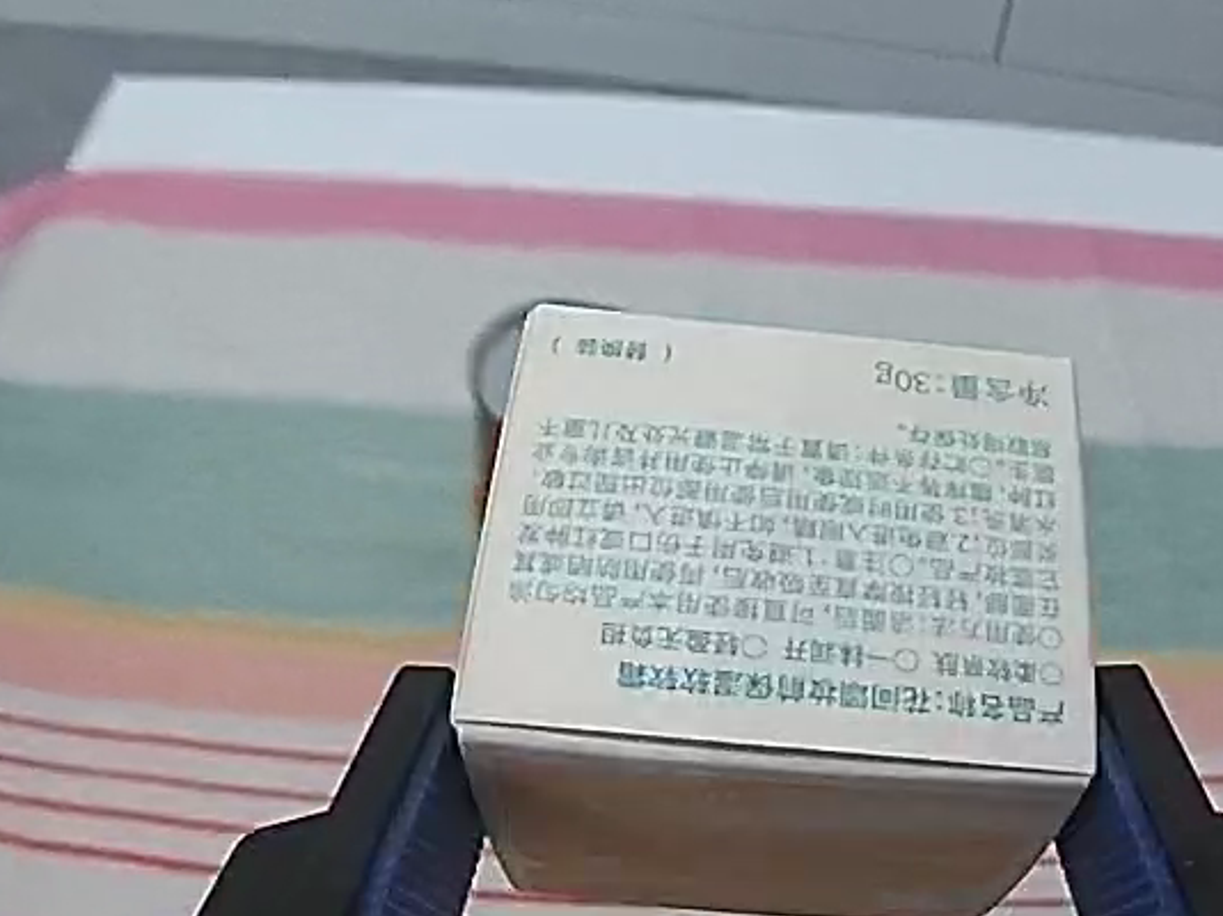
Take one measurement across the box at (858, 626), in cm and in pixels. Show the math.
Actual size: about 5.1 cm
Opposite edges: (465, 593), (1090, 647)
Size in pixels = sqrt((1090 - 465)^2 + (647 - 593)^2) = 627 px
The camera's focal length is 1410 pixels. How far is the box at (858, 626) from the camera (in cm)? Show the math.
Distance from the camera = focal length * actual size / size in pixels = 1410 * 5.1 / 627 = 11.5 cm
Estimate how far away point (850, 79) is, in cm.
135.4
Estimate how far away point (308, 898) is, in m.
0.087
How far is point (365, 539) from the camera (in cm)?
41.2
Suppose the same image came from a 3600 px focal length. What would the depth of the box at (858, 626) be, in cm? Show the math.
Distance from the camera = focal length * actual size / size in pixels = 3600 * 5.1 / 627 = 29.3 cm
